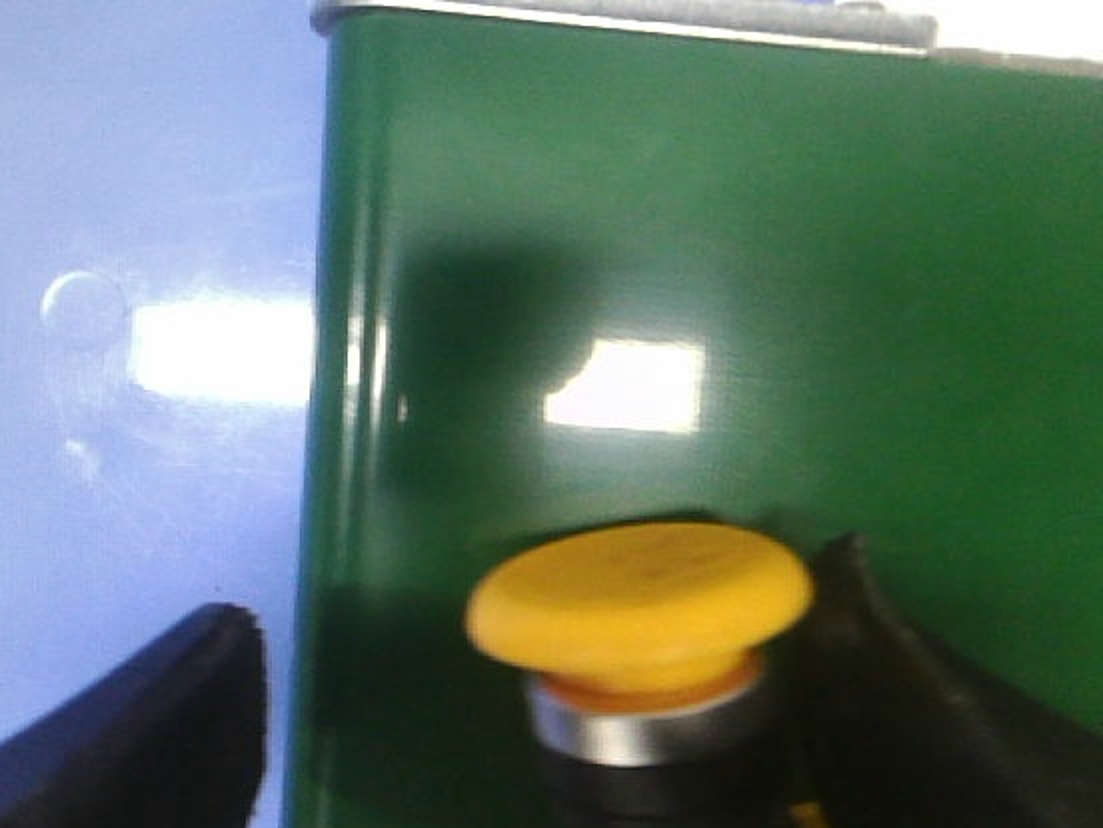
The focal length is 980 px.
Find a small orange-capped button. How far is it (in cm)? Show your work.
Position in the image: (640, 615)
Edge pixels: (471, 635), (811, 597)
Size in pixels = √((811 − 471)² + (635 − 597)²) = 342 px
True size ≈ 4.0 cm
Depth = focal length × true size / size in pixels = 980 × 4.0 / 342 = 11.5 cm
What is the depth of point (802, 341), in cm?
13.4
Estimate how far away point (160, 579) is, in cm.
15.1
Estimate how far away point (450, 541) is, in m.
0.133
